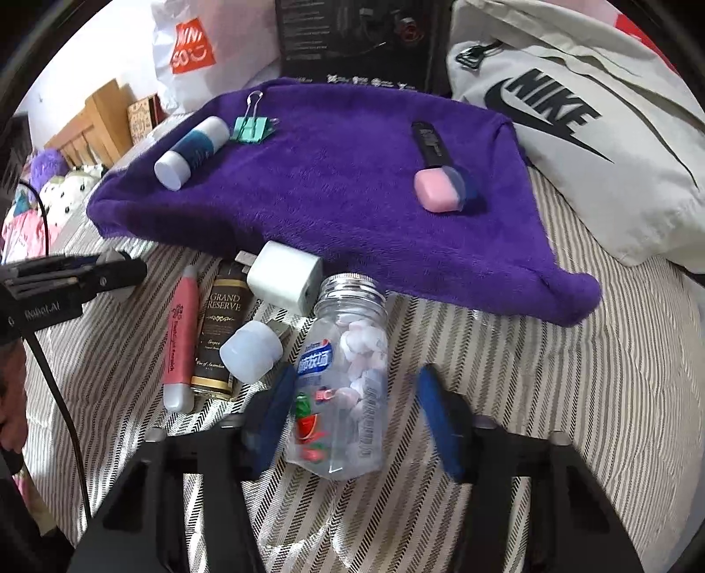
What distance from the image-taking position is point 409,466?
0.103 m

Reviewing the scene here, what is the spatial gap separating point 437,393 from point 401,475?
45 mm

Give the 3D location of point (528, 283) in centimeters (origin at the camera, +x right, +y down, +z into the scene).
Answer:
(7.6, -0.7, 10.3)

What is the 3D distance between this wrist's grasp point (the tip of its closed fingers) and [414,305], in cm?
4.5

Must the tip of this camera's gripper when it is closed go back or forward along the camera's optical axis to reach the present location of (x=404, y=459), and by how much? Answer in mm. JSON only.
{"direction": "back", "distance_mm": 25}

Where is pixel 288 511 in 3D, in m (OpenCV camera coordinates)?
(-0.031, 0.095, 0.091)

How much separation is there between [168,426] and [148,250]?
0.136m

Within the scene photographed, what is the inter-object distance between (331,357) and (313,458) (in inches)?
1.57

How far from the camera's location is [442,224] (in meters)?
0.161

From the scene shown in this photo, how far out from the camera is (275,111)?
0.239 metres

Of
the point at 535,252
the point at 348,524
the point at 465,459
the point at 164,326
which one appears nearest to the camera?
the point at 465,459

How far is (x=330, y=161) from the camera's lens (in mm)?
194

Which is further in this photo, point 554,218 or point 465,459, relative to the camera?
point 554,218

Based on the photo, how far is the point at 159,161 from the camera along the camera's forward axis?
6.38 inches

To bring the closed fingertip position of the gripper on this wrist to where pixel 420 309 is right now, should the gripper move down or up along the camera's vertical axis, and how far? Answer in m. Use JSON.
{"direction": "up", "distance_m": 0.031}

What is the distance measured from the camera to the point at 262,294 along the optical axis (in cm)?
12.7

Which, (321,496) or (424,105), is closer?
(321,496)

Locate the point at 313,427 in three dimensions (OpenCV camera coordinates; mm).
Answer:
(-17, 47, 92)

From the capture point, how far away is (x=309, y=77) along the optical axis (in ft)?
0.937

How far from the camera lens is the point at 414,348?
0.129 m

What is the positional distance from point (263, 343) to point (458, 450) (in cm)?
8.7

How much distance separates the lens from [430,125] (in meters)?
0.209

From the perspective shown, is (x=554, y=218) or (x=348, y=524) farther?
(x=554, y=218)

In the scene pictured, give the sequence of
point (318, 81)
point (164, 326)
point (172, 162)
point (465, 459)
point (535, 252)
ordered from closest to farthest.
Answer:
point (465, 459), point (535, 252), point (164, 326), point (172, 162), point (318, 81)

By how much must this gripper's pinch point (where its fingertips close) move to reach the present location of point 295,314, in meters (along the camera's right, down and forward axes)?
(-0.032, -0.029, 0.005)

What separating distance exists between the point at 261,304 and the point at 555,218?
0.768ft

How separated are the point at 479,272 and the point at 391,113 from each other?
0.208 meters
